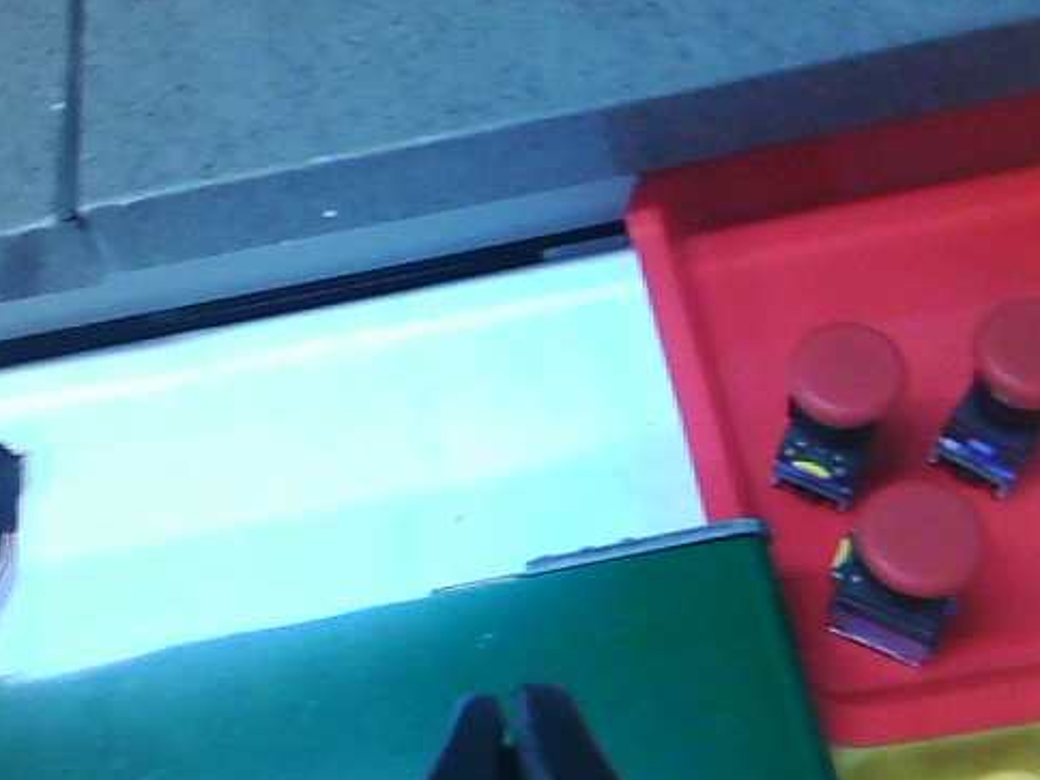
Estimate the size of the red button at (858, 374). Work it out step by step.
True size ≈ 3.6 cm
Edges: (789, 374), (905, 374)
Size in the image = 905 - 789 = 116 px
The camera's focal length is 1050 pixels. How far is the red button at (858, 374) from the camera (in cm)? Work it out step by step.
Depth = focal length * true size / size in the image = 1050 * 3.6 / 116 = 32.6 cm
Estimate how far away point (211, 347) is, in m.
0.48
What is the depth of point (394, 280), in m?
0.48
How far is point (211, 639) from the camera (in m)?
0.34
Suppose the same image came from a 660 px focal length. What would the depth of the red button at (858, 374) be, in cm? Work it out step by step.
Depth = focal length * true size / size in the image = 660 * 3.6 / 116 = 20.5 cm
